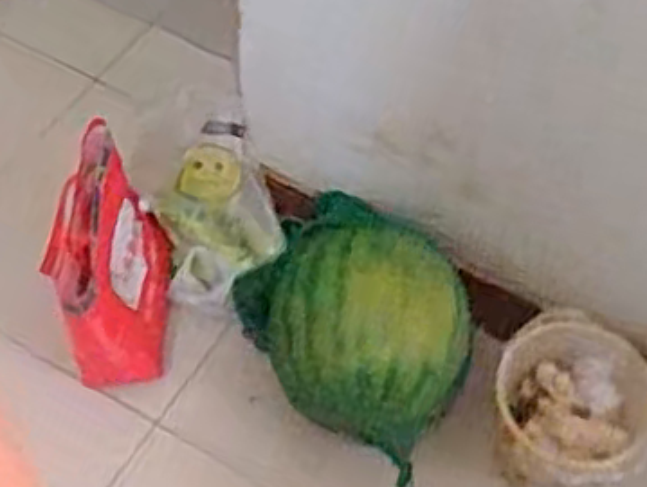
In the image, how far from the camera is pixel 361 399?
1.412m

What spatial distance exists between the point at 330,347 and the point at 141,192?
0.415 meters

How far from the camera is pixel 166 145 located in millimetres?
1624

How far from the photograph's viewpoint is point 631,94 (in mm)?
1234

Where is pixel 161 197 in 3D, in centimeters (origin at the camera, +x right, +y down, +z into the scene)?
(-24.1, -6.9, 161.0)

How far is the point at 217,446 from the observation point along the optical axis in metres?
1.503

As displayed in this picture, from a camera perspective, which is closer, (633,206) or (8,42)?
(633,206)

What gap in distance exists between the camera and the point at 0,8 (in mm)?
2003

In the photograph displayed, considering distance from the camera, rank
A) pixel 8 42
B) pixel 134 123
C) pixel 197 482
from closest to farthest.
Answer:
pixel 197 482 < pixel 134 123 < pixel 8 42

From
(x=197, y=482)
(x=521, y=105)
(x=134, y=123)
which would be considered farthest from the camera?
(x=134, y=123)

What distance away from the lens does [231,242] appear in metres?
1.579

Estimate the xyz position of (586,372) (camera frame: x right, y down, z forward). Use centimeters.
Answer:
(33.1, 16.1, 136.4)

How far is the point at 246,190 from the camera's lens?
157.5 centimetres

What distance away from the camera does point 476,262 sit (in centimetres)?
151.2

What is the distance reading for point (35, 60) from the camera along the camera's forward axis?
1904 millimetres

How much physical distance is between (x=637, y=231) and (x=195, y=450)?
66.0 cm

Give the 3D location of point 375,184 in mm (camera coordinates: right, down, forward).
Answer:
(74, -83, 1516)

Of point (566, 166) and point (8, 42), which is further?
point (8, 42)

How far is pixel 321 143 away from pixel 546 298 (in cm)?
38.0

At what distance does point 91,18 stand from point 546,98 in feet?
3.363

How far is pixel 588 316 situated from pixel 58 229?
718mm

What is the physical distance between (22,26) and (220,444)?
91.8 centimetres

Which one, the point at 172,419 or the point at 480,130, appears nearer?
the point at 480,130
